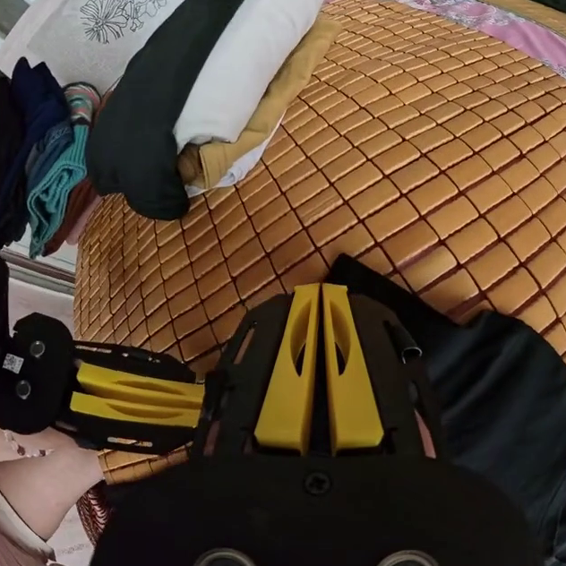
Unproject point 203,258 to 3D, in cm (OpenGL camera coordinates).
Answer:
(-12.0, 3.7, -37.0)

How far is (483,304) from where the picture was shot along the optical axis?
193 mm

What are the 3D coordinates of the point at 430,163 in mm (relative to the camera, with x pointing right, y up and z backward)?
(176, 149, -252)

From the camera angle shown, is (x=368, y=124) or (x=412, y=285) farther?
(x=368, y=124)

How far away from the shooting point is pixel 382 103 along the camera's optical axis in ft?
1.004

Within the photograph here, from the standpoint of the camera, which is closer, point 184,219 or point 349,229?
point 349,229

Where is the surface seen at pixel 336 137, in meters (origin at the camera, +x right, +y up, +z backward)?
(0.072, 0.212, -0.324)

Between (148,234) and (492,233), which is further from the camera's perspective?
(148,234)

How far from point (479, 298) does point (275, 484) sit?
248 mm

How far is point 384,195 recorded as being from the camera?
0.268 metres

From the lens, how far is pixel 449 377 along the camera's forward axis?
188 mm

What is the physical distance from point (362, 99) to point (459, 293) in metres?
0.331

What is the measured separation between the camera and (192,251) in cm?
38.7

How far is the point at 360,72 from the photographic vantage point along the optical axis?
34.6cm

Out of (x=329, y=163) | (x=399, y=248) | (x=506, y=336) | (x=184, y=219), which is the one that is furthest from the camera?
(x=184, y=219)

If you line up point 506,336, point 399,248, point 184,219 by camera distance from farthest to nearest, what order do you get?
point 184,219
point 399,248
point 506,336

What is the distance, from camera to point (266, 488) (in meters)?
0.044

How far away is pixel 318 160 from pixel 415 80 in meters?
0.233

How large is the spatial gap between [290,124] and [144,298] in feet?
1.278

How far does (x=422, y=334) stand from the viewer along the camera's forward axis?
0.208m

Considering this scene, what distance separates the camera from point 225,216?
377 millimetres

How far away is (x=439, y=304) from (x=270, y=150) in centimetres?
33.3

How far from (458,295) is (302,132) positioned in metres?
0.323
